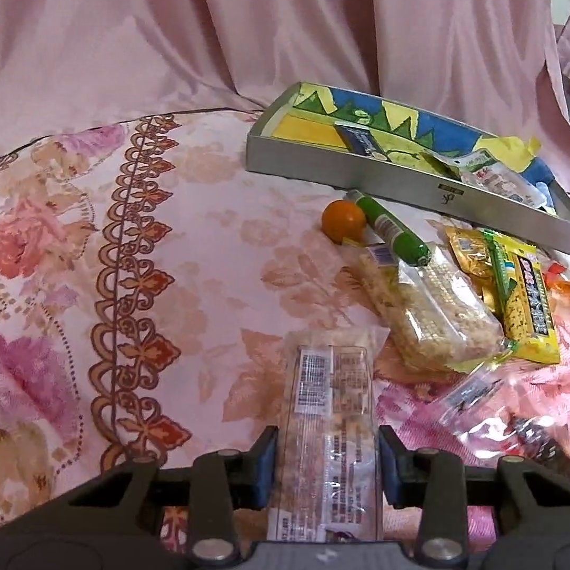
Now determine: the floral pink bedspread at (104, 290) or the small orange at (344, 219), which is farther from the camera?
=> The small orange.
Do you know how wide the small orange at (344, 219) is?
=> 3.2 cm.
